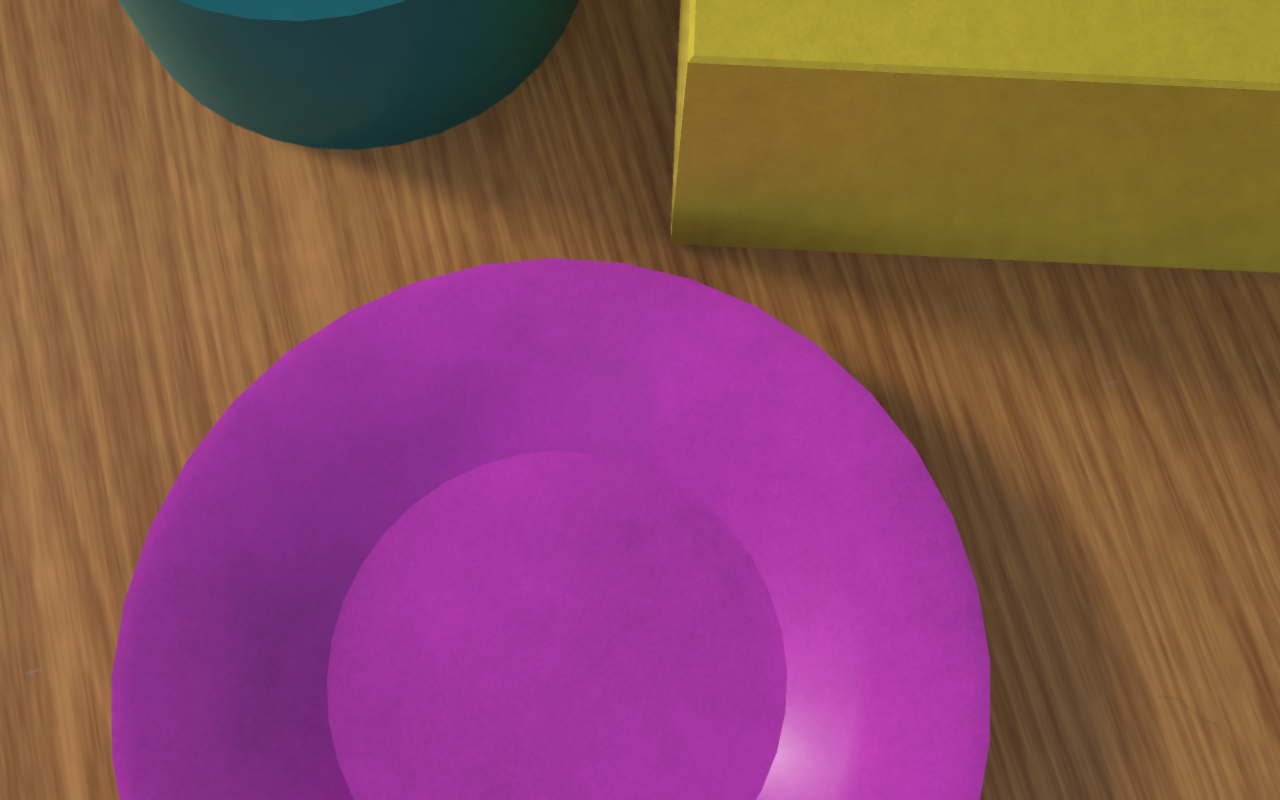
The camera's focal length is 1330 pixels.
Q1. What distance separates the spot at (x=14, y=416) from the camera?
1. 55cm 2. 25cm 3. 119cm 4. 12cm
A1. 2.

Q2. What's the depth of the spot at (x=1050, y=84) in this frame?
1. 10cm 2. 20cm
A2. 2.

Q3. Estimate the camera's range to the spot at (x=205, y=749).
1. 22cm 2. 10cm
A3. 1.

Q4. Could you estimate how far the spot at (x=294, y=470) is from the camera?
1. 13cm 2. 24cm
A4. 2.

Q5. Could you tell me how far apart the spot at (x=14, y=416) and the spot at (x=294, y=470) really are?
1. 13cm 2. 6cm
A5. 2.

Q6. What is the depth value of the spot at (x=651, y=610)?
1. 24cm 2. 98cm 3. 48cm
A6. 1.

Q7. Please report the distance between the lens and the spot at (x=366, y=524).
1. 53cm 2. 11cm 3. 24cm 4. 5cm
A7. 3.

